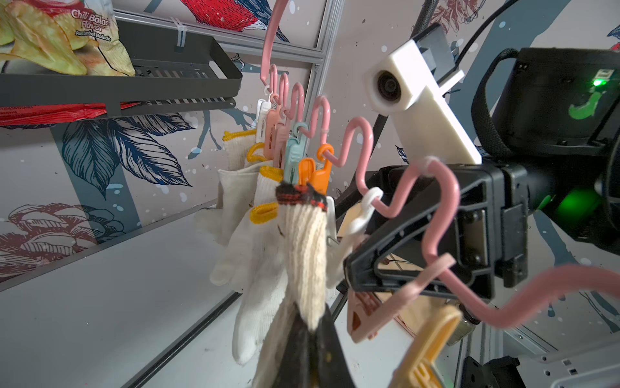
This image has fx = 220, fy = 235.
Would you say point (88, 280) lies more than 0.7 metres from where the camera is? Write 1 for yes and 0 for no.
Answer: 0
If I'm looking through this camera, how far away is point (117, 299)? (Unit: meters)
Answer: 0.415 metres.
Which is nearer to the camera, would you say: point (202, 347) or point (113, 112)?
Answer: Point (113, 112).
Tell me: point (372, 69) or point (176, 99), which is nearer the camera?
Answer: Point (372, 69).
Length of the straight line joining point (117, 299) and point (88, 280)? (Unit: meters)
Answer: 0.074 metres.
